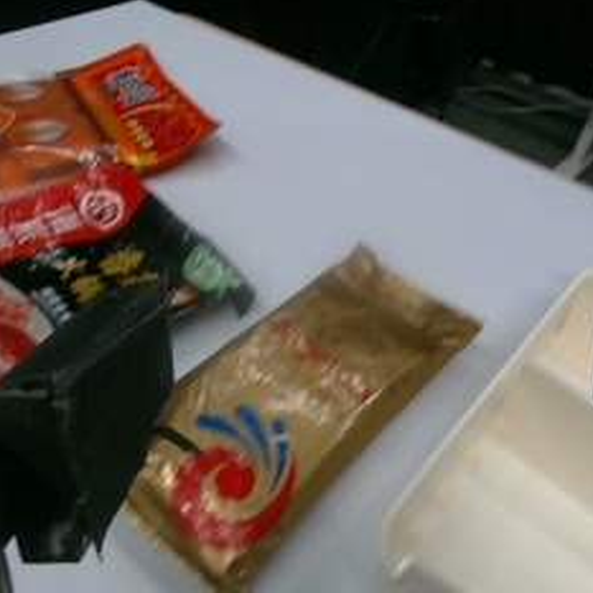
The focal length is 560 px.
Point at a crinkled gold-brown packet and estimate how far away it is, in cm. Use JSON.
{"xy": [288, 400], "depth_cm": 25.7}
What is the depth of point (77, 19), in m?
0.61
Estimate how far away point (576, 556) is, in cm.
24.2
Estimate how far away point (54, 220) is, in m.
0.34
